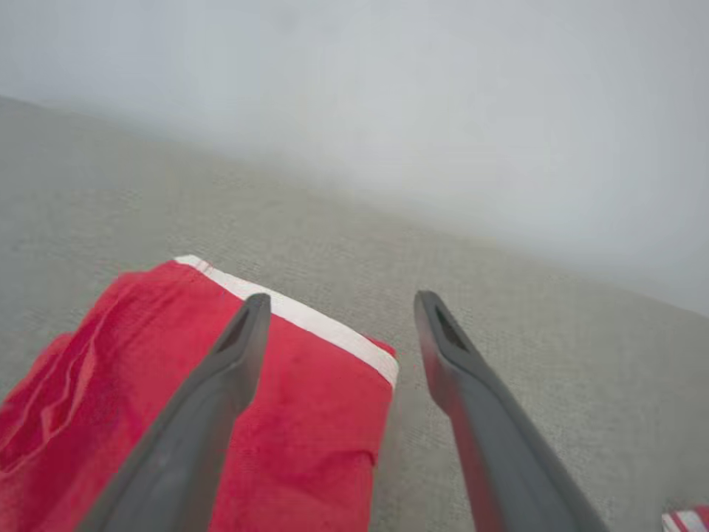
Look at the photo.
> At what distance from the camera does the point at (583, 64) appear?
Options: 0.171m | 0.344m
0.344m
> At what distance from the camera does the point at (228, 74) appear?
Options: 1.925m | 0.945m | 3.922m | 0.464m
0.464m
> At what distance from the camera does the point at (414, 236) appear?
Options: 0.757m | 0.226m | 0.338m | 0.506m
0.338m
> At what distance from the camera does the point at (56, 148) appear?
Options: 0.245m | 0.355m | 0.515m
0.355m
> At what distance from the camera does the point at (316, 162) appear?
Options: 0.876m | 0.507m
0.507m
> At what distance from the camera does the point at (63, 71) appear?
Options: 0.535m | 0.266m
0.535m
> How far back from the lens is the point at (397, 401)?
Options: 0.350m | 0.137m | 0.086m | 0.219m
0.219m
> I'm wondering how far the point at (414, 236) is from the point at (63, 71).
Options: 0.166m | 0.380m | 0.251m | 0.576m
0.576m
